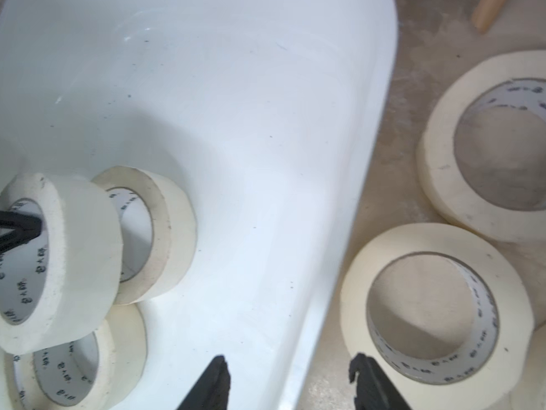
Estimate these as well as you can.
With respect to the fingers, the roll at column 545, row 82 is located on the right.
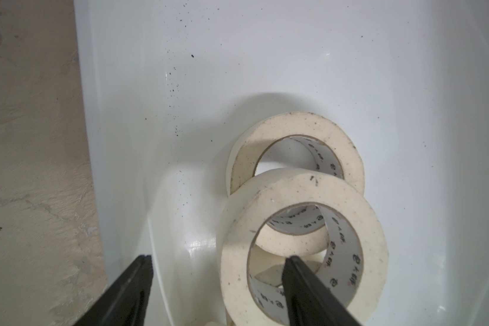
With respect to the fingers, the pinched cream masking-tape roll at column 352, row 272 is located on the right.
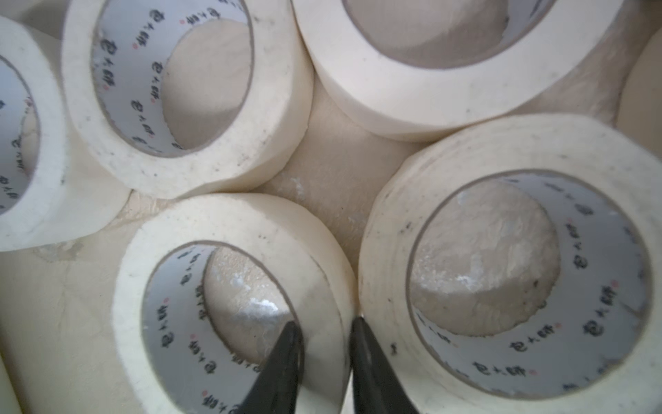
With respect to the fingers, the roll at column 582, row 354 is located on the right.
